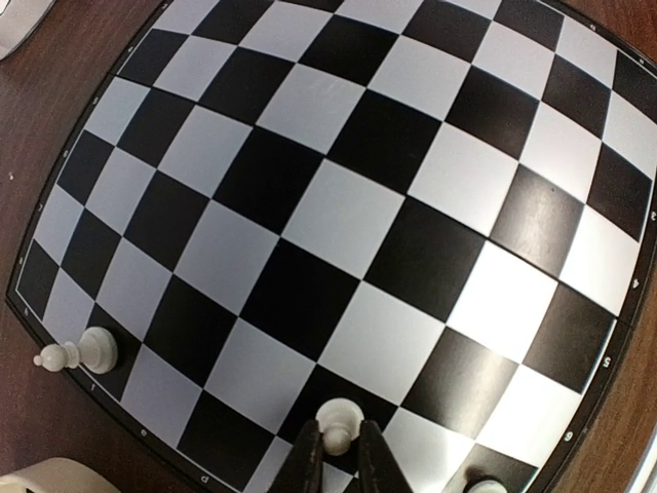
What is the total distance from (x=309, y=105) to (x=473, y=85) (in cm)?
6.4

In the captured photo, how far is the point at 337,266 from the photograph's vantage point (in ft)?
0.374

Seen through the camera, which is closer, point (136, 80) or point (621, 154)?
point (621, 154)

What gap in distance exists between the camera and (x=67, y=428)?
5.38 inches

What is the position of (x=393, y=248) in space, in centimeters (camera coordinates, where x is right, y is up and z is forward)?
(1.8, 0.3, 11.3)

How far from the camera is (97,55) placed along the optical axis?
6.41 inches

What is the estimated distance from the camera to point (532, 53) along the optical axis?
0.377 ft

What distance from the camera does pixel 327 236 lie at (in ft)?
0.379

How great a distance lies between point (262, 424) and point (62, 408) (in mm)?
134

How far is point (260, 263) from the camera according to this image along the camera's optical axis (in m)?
0.117

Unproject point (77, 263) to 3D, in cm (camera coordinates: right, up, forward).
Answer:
(-11.9, -0.3, 12.7)

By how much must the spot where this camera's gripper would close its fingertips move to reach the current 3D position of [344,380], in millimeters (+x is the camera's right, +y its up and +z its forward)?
(1, 12, 17)

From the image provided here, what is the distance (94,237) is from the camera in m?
0.127

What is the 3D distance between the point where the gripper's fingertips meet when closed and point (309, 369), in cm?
2.6

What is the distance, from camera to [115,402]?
0.386 feet

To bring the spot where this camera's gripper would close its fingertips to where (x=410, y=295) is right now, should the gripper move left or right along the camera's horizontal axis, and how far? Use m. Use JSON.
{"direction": "right", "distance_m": 0.022}

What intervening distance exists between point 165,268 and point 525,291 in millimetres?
131

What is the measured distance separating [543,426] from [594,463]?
0.054 m

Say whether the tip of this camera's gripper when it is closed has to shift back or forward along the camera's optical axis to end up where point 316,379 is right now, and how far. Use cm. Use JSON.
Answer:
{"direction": "forward", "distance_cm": 1.8}

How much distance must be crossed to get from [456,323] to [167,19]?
19.9 cm

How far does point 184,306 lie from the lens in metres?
0.118

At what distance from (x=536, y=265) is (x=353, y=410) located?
0.079 m

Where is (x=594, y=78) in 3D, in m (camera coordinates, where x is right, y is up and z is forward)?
(0.115, 0.080, 0.111)

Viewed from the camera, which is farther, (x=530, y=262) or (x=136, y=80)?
(x=136, y=80)
